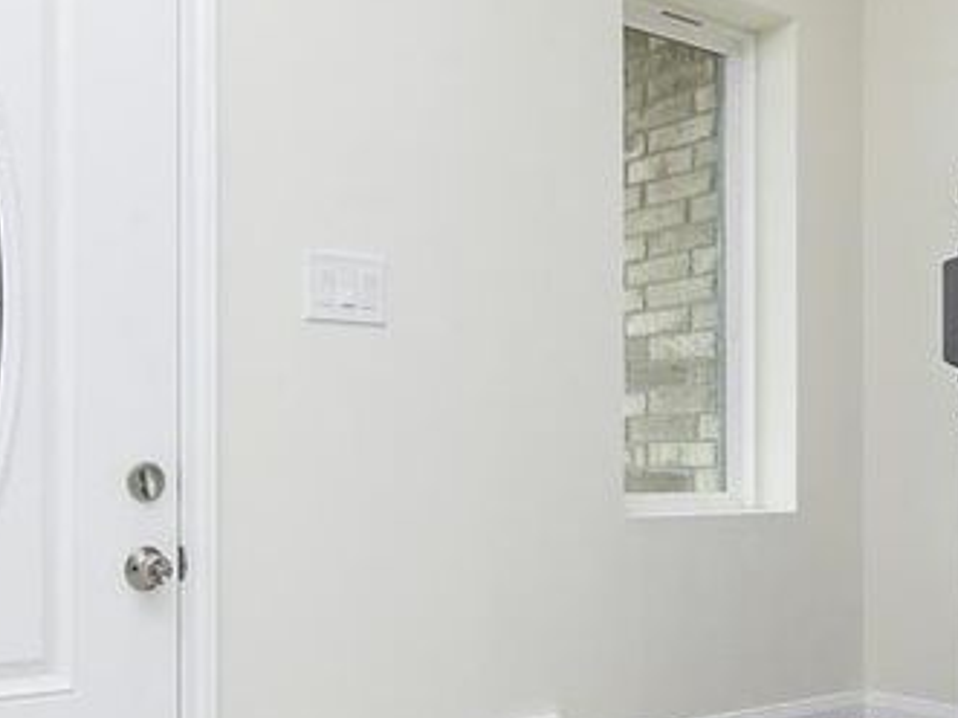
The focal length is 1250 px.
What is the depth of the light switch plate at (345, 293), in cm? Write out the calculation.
Edges: (305, 288), (386, 288)
True size ≈ 14.8 cm
Size in pixels = 386 - 305 = 81 px
Distance = focal length × true size / size in pixels = 1250 × 14.8 / 81 = 228.4 cm
